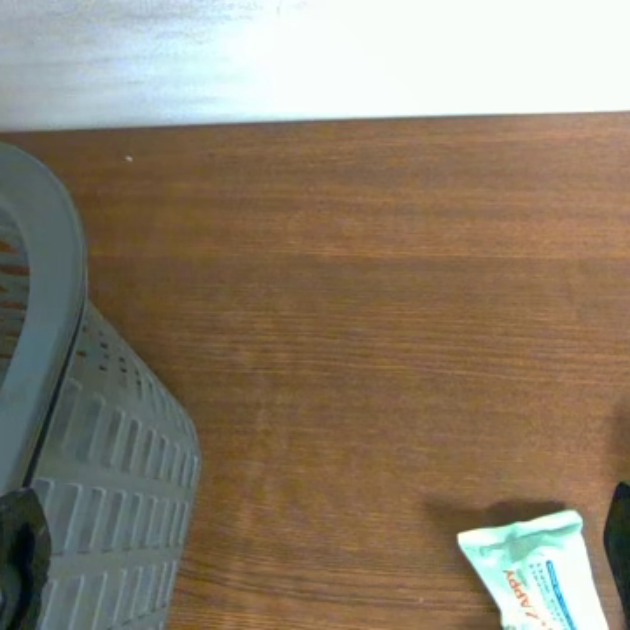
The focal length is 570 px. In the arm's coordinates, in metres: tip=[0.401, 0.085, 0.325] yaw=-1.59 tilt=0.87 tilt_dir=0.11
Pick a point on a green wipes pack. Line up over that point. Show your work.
Green wipes pack: pixel (529, 559)
Going straight down, the gripper lands at: (396, 552)
Gap right in the image ≈ 0.085 m
Gap up in the image ≈ -0.004 m
Image right, in the arm's axes = (cos(yaw), sin(yaw)) = (cos(-1.59), sin(-1.59)) = (-0.019, -1.000)
Image up, in the arm's axes = (-sin(yaw), cos(yaw)) = (1.000, -0.019)
Move = gap right · image right + gap up · image up = 0.085 · (-0.019, -1.000) + (-0.004) · (1.000, -0.019) = (-0.006, -0.085) m
Target = tip + move = (0.401, 0.085) + (-0.006, -0.085) = (0.395, 0.000) m
Distance to move = √((-0.006)² + (-0.085)²) = 0.085 m
Lined up before the move (within 0.02 m)? 0.085 ≥ 0.02, so no
